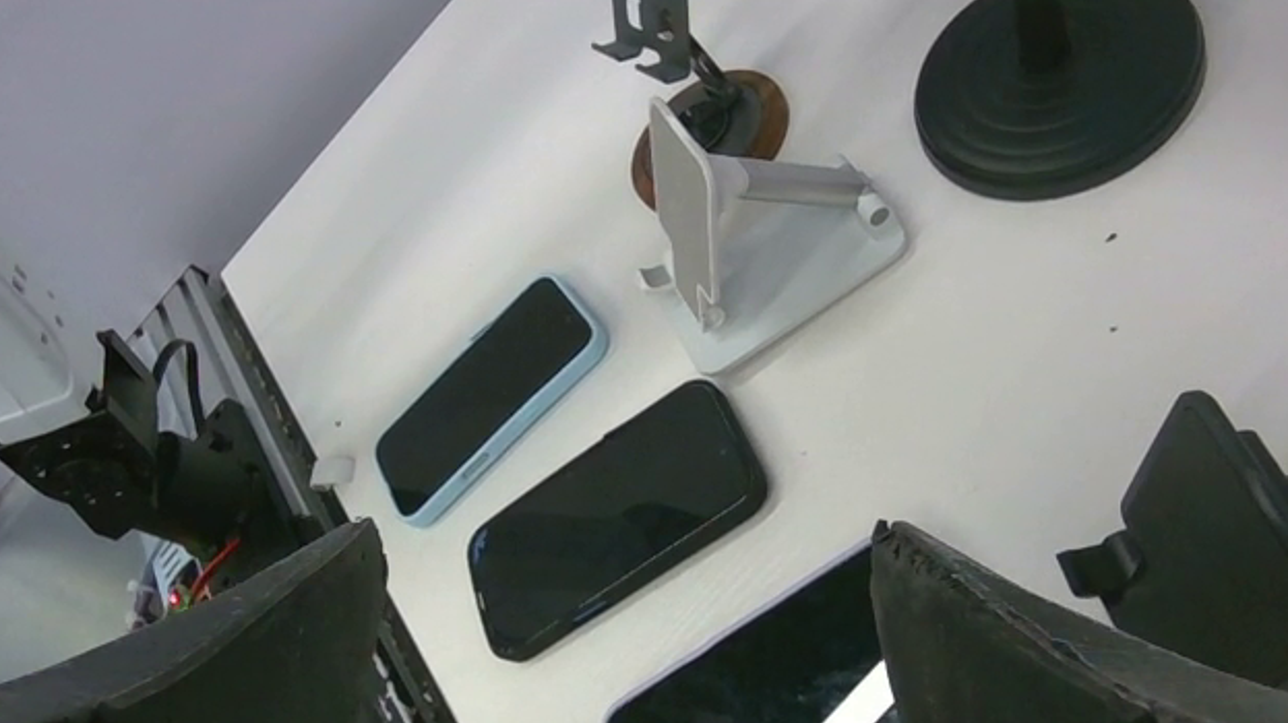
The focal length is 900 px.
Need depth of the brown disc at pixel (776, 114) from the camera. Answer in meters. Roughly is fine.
~0.46 meters.
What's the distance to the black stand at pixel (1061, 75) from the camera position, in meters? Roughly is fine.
~0.37 meters.
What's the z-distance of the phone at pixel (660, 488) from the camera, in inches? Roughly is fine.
~16 inches.
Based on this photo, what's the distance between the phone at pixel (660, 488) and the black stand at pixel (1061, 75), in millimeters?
~242 millimeters.
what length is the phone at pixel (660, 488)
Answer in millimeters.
~152 millimeters.
